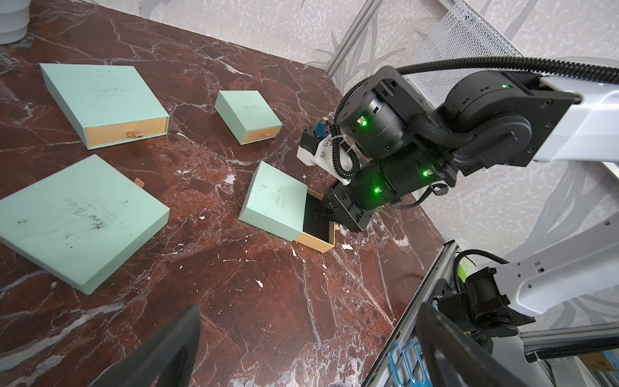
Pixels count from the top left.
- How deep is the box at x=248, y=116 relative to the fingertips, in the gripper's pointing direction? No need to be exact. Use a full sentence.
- In the gripper's forward direction, the gap from the tips to the box at x=248, y=116 measures 0.35 meters.
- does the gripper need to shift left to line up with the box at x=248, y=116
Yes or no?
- Yes.
